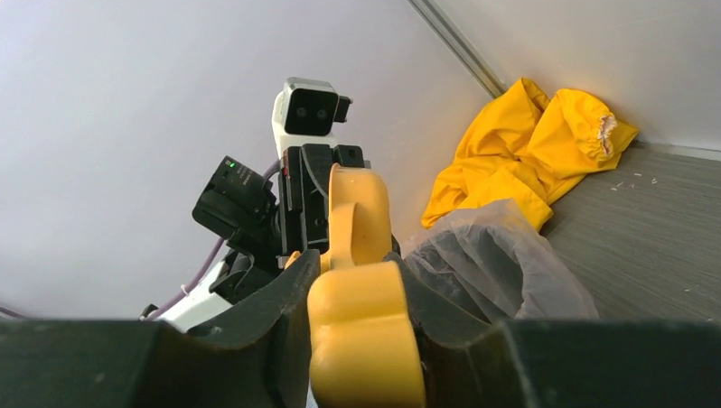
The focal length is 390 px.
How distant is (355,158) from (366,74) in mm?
559

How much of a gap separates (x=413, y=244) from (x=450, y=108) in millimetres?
489

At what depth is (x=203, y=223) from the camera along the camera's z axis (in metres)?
0.38

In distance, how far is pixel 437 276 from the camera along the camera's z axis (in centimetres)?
48.6

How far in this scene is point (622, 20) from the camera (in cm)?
50.7

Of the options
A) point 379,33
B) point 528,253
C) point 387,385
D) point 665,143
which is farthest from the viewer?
point 379,33

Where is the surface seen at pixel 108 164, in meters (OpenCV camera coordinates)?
(-0.484, -0.076, 0.742)

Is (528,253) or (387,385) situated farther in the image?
(528,253)

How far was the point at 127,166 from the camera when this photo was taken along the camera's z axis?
752 millimetres

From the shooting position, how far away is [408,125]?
878 mm

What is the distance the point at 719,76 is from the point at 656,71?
0.240 feet

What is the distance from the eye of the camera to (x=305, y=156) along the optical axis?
0.30m

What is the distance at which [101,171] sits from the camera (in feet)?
2.44

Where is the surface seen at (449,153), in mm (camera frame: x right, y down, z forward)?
(209, -120, 922)

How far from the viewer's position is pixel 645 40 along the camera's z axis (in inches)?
19.91

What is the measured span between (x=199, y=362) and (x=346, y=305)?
0.04m

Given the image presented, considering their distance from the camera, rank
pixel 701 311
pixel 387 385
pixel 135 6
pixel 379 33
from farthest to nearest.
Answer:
1. pixel 379 33
2. pixel 135 6
3. pixel 701 311
4. pixel 387 385

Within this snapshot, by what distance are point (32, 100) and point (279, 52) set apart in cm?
44.6

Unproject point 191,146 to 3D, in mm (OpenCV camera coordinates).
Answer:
(-335, -114, 772)

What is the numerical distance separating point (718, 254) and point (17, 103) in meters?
1.09

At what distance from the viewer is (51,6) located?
2.144ft

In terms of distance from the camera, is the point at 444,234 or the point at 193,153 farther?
the point at 193,153
